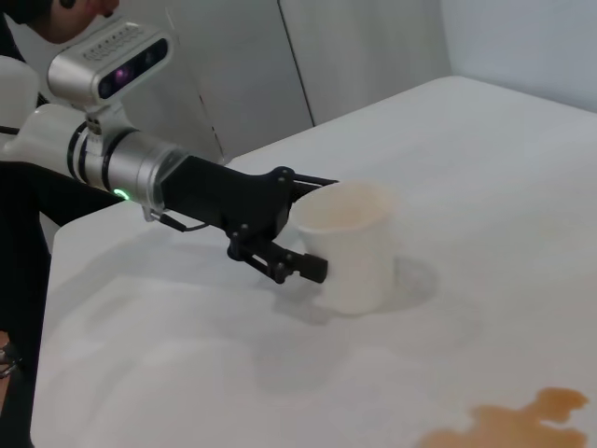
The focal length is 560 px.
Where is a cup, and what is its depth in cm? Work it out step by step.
Pixel: (342, 219)
Endpoints: (340, 183), (345, 313)
Span in the image = √((345 − 340)² + (313 − 183)²) = 130 px
Actual span ≈ 9.7 cm
Distance = focal length × actual span ÷ span in the image = 560 × 9.7 ÷ 130 = 41.8 cm
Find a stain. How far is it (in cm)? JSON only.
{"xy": [498, 427], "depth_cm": 31.0}
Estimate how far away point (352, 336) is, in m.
0.400
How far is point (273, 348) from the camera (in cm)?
40.9
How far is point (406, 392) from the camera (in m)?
0.346
